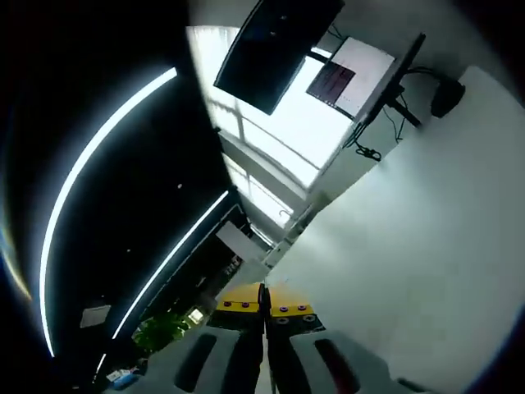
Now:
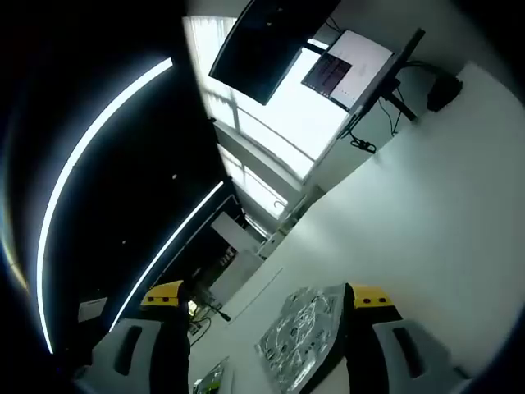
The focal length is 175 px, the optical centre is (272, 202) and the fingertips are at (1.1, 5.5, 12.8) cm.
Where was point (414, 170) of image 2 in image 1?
[419, 177]
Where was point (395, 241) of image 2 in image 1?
[401, 249]
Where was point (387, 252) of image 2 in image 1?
[393, 259]
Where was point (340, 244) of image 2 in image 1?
[346, 252]
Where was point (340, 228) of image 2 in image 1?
[345, 236]
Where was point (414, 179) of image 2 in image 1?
[420, 187]
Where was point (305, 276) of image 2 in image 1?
[312, 284]
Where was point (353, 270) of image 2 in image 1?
[358, 277]
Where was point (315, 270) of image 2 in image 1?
[321, 279]
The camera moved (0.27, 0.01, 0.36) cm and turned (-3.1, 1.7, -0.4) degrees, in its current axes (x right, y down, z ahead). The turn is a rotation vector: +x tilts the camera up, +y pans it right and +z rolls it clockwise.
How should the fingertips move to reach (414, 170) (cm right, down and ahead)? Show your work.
Match in image 1: (419, 177)
Lens distortion: too large to triangulate
Depth ≈ 17.8 cm
Right of the camera ≈ 19.5 cm
Down from the camera ≈ -4.5 cm
From the fingertips = (right, down, depth) - fingertips = (19.5, -4.5, 17.8) - (1.1, 5.5, 12.8) = (18.4, -10.0, 5.0) cm
If I closed now, would that point be between the fingertips? no
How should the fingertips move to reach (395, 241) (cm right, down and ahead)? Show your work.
Match in image 1: (401, 249)
Lens distortion: too large to triangulate
Depth ≈ 13.6 cm
Right of the camera ≈ 12.0 cm
Down from the camera ≈ 3.8 cm
From the fingertips = (right, down, depth) - fingertips = (12.0, 3.8, 13.6) - (1.1, 5.5, 12.8) = (10.9, -1.7, 0.8) cm
If I closed now, would that point be between the fingertips? no
